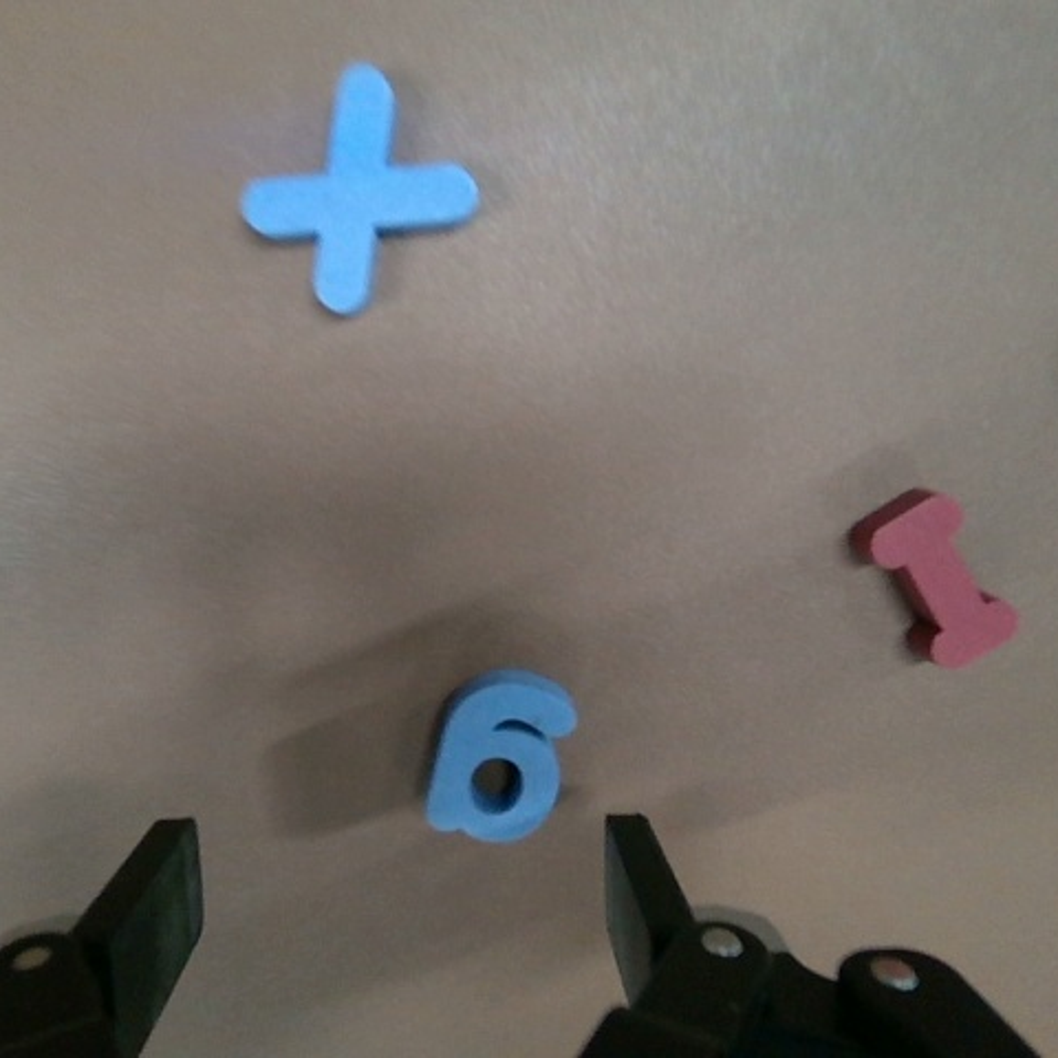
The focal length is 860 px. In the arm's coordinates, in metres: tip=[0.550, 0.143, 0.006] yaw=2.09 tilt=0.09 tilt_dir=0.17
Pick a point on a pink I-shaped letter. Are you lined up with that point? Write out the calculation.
Pink I-shaped letter: at (907, 538)
Spot straight below the gripper: (404, 830)
Error right in the picture: about 0.090 m
Error up in the picture: about 0.059 m
Picture right, in the arm's axes = (cos(yaw), sin(yaw)) = (cos(2.09), sin(2.09)) = (-0.496, 0.868)
Picture up, in the arm's axes = (-sin(yaw), cos(yaw)) = (-0.868, -0.496)
Move = error right * picture right + error up * picture up = 0.090 * (-0.496, 0.868) + 0.059 * (-0.868, -0.496) = (-0.096, 0.049) m
New position = tip + move = (0.550, 0.143) + (-0.096, 0.049) = (0.454, 0.192) m
Length of the move = sqrt((-0.096)^2 + 0.049^2) = 0.108 m
Lined up (within 0.02 m)? 0.108 >= 0.02, so no
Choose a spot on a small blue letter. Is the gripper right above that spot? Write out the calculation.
Small blue letter: at (510, 715)
Spot straight below the gripper: (404, 830)
Error right in the picture: about 0.020 m
Error up in the picture: about 0.028 m
Picture right, in the arm's axes = (cos(yaw), sin(yaw)) = (cos(2.09), sin(2.09)) = (-0.496, 0.868)
Picture up, in the arm's axes = (-sin(yaw), cos(yaw)) = (-0.868, -0.496)
Move = error right * picture right + error up * picture up = 0.020 * (-0.496, 0.868) + 0.028 * (-0.868, -0.496) = (-0.034, 0.003) m
New position = tip + move = (0.550, 0.143) + (-0.034, 0.003) = (0.516, 0.146) m
Length of the move = sqrt((-0.034)^2 + 0.003^2) = 0.034 m
Lined up (within 0.02 m)? 0.034 >= 0.02, so no
